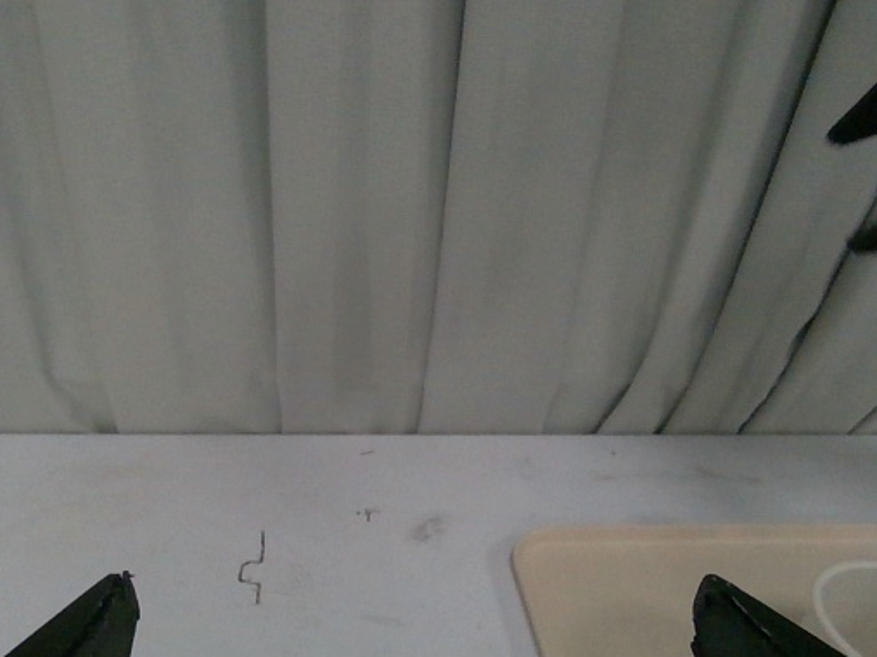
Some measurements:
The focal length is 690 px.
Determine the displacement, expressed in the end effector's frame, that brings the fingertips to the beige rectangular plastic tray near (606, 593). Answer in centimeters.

It's 16.6 cm right, 25.1 cm down and 25.4 cm forward.

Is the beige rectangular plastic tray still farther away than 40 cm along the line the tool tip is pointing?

nope

